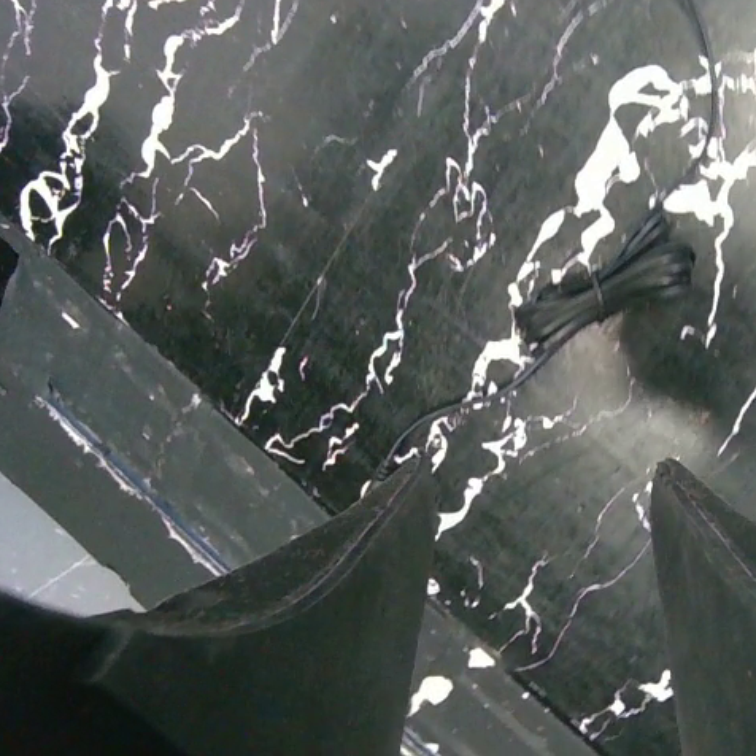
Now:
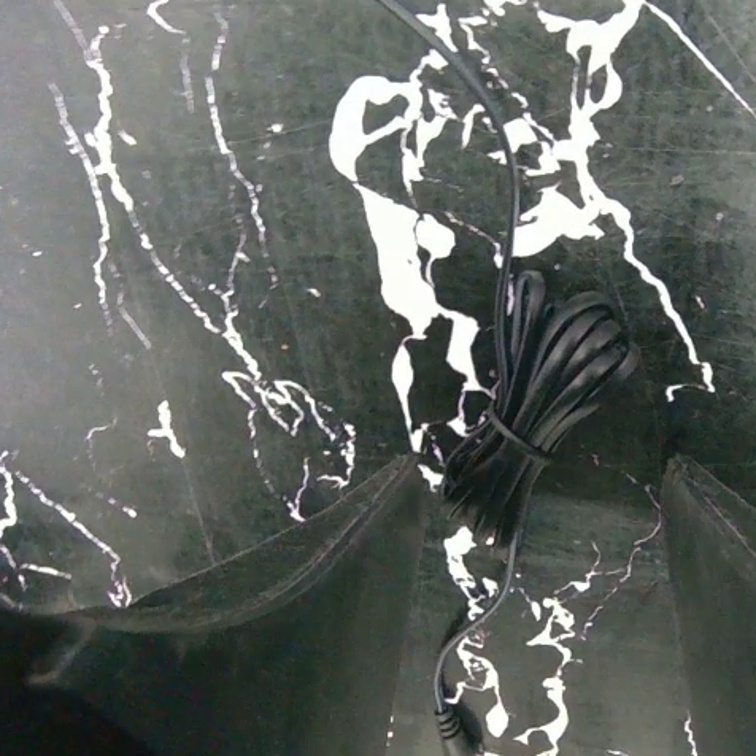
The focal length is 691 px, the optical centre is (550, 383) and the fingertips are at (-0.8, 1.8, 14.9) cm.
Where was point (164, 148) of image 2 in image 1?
[527, 27]
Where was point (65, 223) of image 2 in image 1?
[435, 21]
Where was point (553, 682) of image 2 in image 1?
[476, 483]
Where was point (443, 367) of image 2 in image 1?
[575, 238]
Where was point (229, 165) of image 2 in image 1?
[554, 59]
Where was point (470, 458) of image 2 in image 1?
[549, 297]
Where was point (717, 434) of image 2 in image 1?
[692, 372]
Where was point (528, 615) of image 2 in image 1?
[498, 424]
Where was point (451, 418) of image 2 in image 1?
[556, 269]
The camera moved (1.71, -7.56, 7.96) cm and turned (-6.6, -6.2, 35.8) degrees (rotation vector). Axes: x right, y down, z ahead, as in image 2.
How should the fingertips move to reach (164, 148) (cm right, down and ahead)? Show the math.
In image 1: (527, 27)
Lens distortion: small
Corrected for the turn = (527, 27) rotated by (6.6, 6.2, -35.8) degrees = (359, -5)
Disparity in x = 359 - 164 = 195 px
Pixels from centre = 359 - 550 = -191 px
Depth = (focal length * move right - pixels from centre * move ahead) / disparity = (691 * 1.71 - (-191) * 7.96) / 195 = (1181.61 - (-1520.36)) / 195 = 2701.97 / 195 = 13.9 cm
Right of the camera = (x - centre x) * depth / focal length = (164 - 550) * 13.9 / 691 = -7.8 cm
Down from the camera = (y - centre y) * depth / focal length = (148 - 383) * 13.9 / 691 = -4.7 cm
From the fingertips = (right, down, depth) - fingertips = (-7.8, -4.7, 13.9) - (-0.8, 1.8, 14.9) = (-7.0, -6.5, -1.0) cm
Between the fingers? no
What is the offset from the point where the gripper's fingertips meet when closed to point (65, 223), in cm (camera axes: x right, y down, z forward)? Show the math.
In image 1: (435, 21)
Lens distortion: small
Corrected for the turn = (435, 21) rotated by (6.6, 6.2, -35.8) degrees = (282, 52)
Disparity in x = 282 - 65 = 217 px
Pixels from centre = 282 - 550 = -268 px
Depth = (focal length * move right - pixels from centre * move ahead) / disparity = (691 * 1.71 - (-268) * 7.96) / 217 = (1181.61 - (-2133.28)) / 217 = 3314.89 / 217 = 15.3 cm
Right of the camera ~ -10.9 cm
Down from the camera ~ -3.6 cm
From the fingertips = (right, down, depth) - fingertips = (-10.9, -3.6, 15.3) - (-0.8, 1.8, 14.9) = (-10.1, -5.4, 0.4) cm
Between the fingers? no
